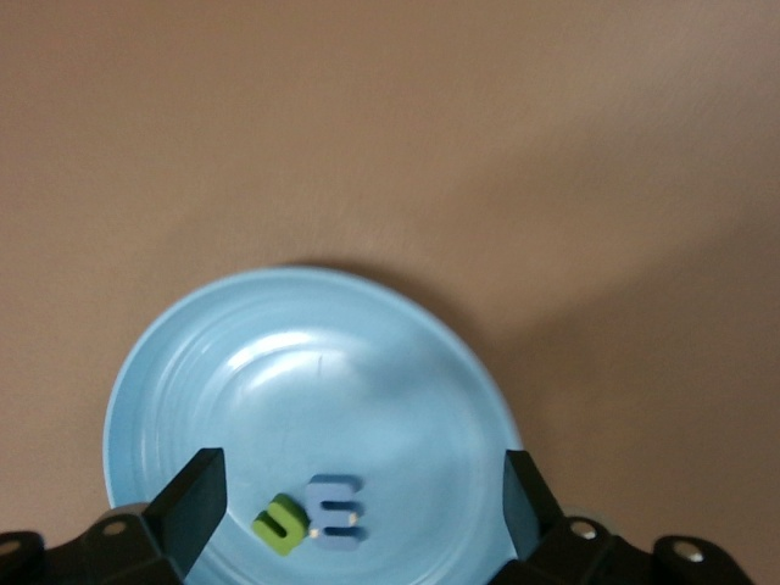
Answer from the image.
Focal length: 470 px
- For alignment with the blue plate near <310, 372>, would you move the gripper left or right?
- Left
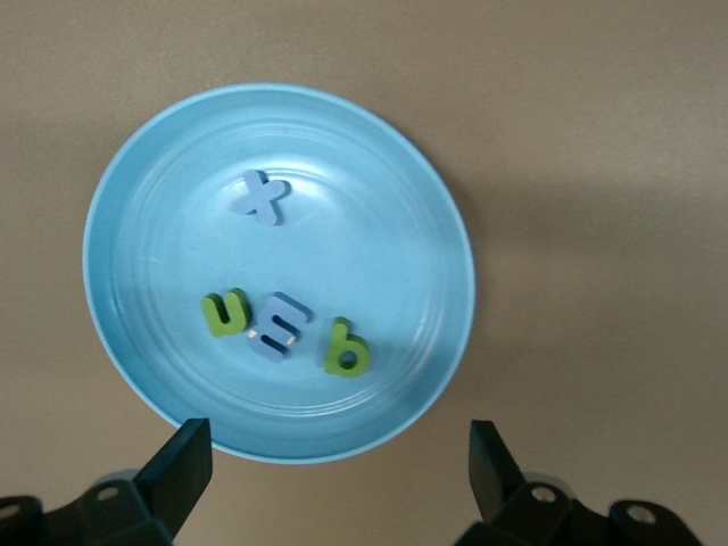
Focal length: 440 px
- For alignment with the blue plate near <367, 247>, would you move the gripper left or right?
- Right
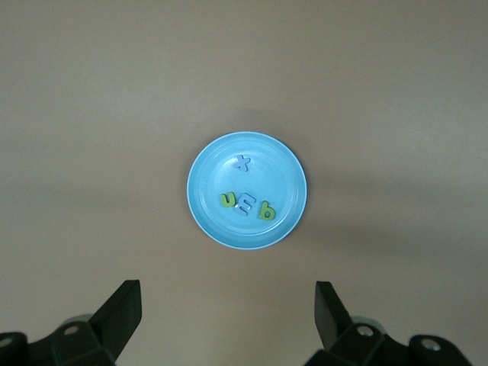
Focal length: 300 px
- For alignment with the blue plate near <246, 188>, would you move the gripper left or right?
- Right
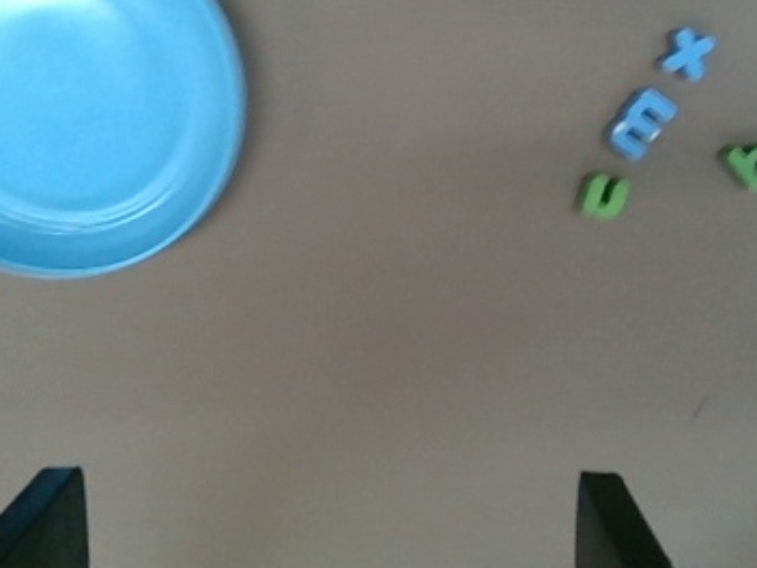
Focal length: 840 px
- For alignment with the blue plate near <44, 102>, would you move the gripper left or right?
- Left
